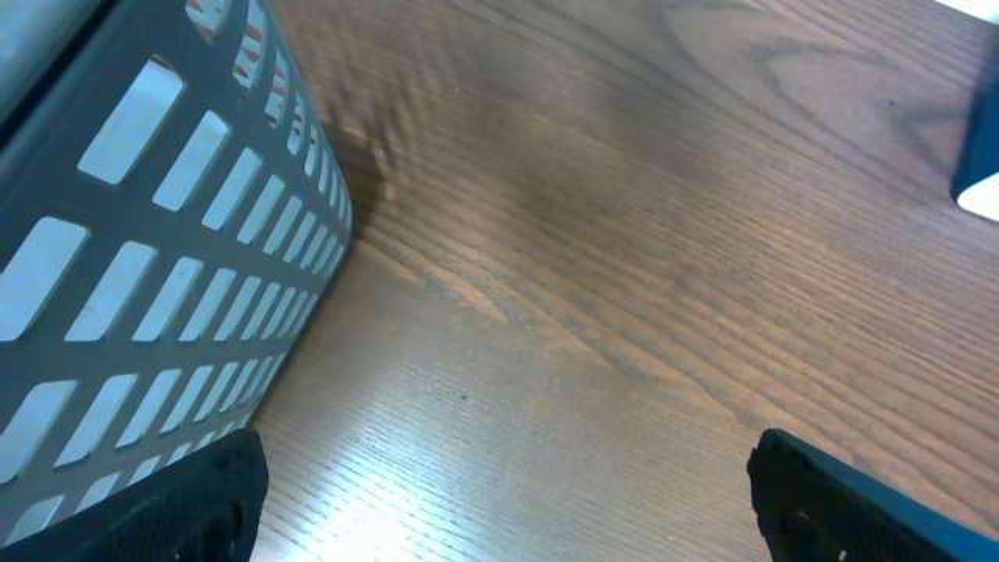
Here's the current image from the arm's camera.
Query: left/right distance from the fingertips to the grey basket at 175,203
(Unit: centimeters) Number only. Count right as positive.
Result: -8.0
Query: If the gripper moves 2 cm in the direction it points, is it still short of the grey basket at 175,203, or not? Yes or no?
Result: Yes
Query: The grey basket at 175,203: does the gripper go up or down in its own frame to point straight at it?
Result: up
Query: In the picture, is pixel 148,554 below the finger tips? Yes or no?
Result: Yes
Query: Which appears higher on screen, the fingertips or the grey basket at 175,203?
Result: The grey basket at 175,203
